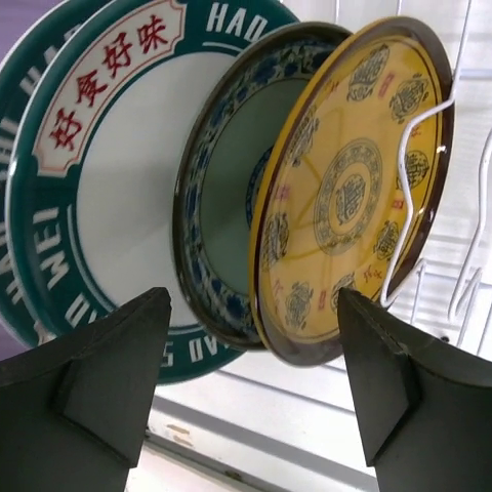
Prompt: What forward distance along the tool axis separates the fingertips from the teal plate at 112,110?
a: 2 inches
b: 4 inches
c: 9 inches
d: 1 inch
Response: a

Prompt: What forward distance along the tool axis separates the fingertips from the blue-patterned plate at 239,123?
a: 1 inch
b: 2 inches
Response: b

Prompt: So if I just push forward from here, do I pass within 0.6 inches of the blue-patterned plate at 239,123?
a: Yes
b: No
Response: b

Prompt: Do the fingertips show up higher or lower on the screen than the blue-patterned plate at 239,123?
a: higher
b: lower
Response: b

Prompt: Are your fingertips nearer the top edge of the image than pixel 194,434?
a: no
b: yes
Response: b

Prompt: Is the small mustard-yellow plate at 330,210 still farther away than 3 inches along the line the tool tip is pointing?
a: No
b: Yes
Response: a

